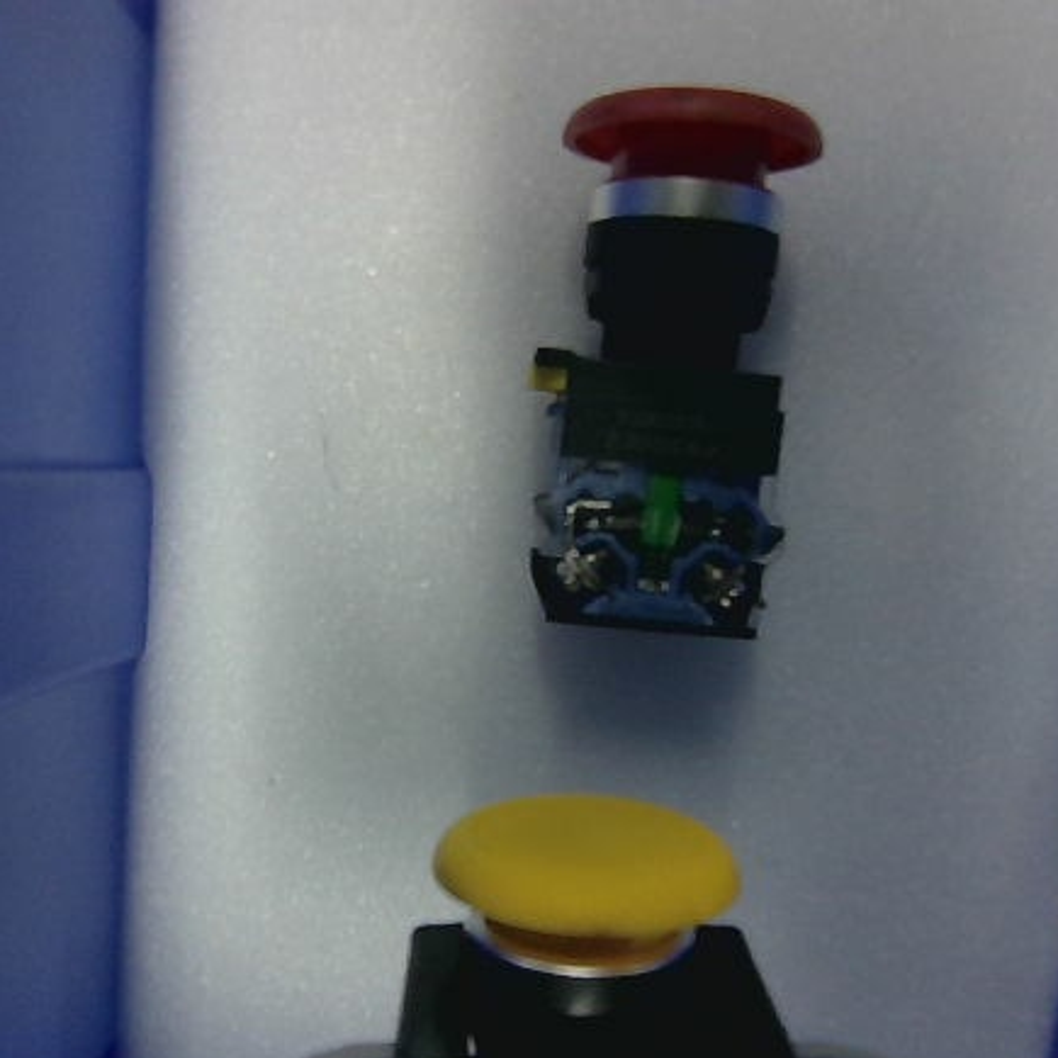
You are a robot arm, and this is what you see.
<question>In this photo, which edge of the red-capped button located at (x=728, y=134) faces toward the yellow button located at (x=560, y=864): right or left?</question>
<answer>Left</answer>
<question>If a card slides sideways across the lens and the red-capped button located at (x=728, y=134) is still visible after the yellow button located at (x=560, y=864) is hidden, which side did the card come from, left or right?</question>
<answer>Left</answer>
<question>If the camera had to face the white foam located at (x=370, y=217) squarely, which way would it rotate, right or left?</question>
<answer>Left</answer>
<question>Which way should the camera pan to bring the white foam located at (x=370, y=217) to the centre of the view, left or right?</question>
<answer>Left</answer>
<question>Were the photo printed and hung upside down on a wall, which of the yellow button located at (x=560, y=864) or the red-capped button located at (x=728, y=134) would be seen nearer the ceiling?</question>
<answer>The yellow button</answer>
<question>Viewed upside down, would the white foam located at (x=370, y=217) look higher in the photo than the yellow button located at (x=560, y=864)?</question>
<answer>No</answer>
